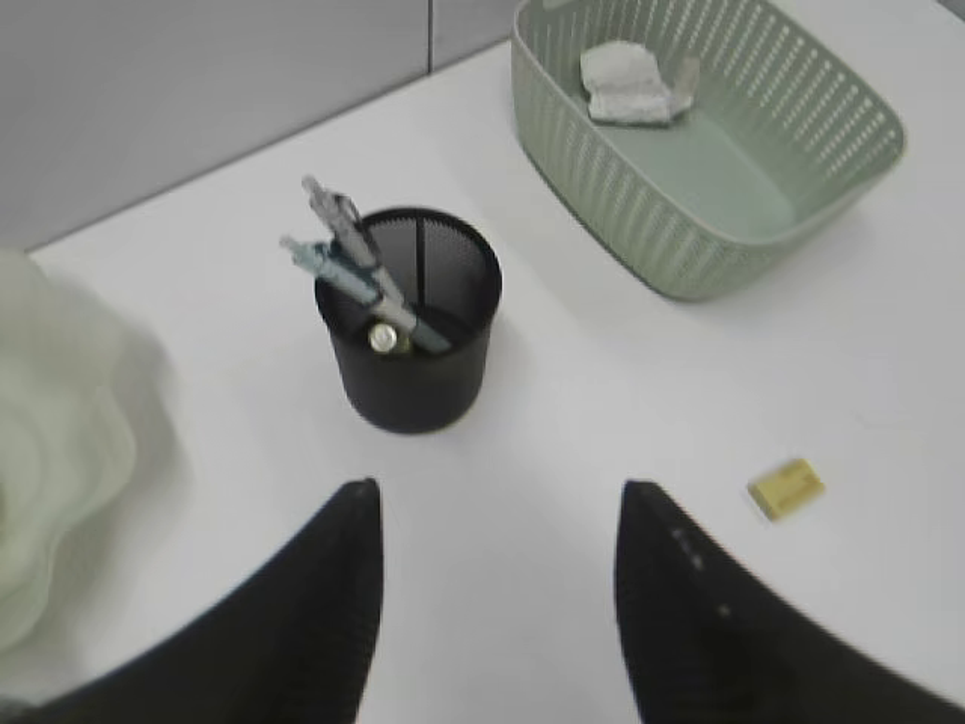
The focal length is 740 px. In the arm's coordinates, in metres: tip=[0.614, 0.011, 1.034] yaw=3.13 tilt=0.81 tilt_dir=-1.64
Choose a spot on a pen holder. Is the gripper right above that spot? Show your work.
Pen holder: at (412, 323)
Where the gripper would land: (452, 632)
Gap right in the image ≈ -0.022 m
Gap up in the image ≈ 0.116 m
Image right, in the arm's axes = (cos(yaw), sin(yaw)) = (cos(3.13), sin(3.13)) = (-1.000, 0.012)
Image up, in the arm's axes = (-sin(yaw), cos(yaw)) = (-0.012, -1.000)
Move = gap right × image right + gap up × image up = -0.022 × (-1.000, 0.012) + 0.116 × (-0.012, -1.000) = (0.021, -0.116) m
Target = tip + move = (0.614, 0.011) + (0.021, -0.116) = (0.635, -0.105) m
Distance to move = √(0.021² + (-0.116)²) = 0.118 m
Lined up (within 0.02 m)? 0.118 ≥ 0.02, so no
